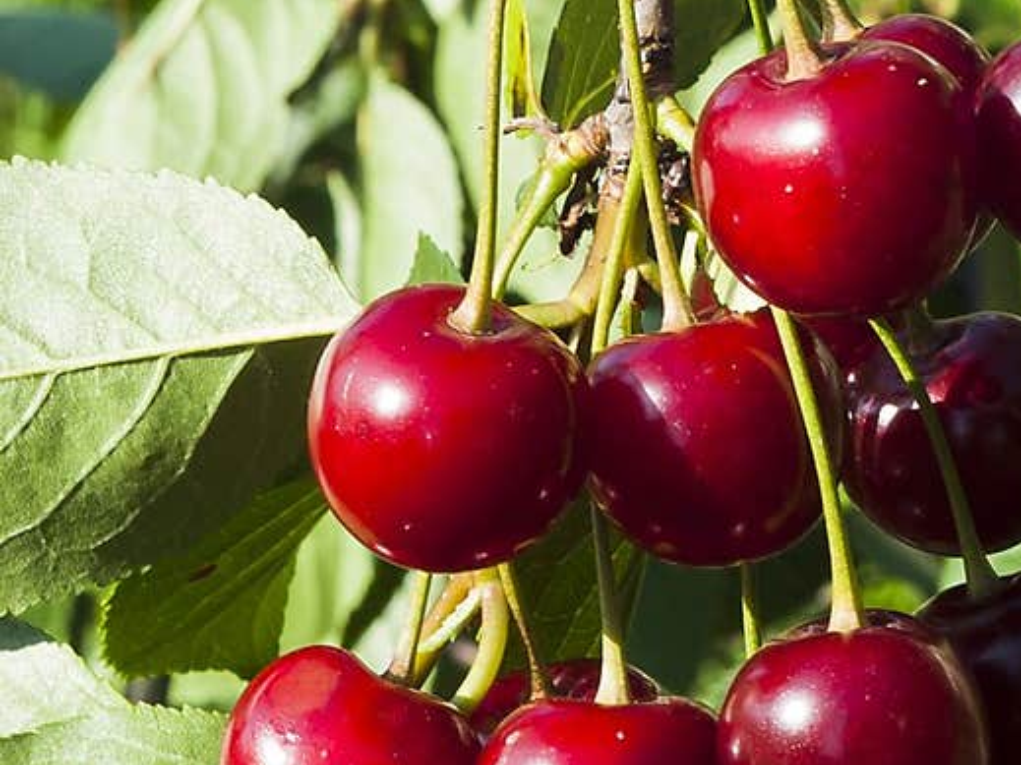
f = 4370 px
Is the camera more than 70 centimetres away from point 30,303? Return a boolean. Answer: false
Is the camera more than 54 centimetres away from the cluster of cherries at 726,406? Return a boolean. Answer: false
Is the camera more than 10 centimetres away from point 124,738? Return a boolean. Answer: true
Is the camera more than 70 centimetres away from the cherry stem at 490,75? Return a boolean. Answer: false
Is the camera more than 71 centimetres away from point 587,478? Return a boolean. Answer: false
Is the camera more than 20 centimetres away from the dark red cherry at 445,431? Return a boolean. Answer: true
